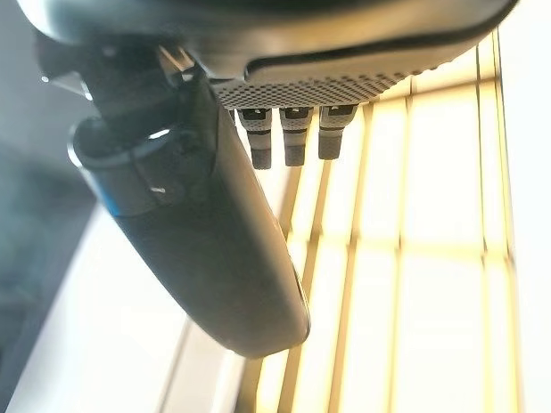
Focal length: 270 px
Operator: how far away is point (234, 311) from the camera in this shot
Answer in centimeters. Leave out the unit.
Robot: 8.0
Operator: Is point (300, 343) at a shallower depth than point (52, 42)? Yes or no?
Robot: No.
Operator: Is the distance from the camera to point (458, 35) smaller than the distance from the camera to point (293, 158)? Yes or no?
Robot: Yes.
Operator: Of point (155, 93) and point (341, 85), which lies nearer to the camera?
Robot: point (155, 93)
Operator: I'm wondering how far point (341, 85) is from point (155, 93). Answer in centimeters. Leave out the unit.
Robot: 4.5
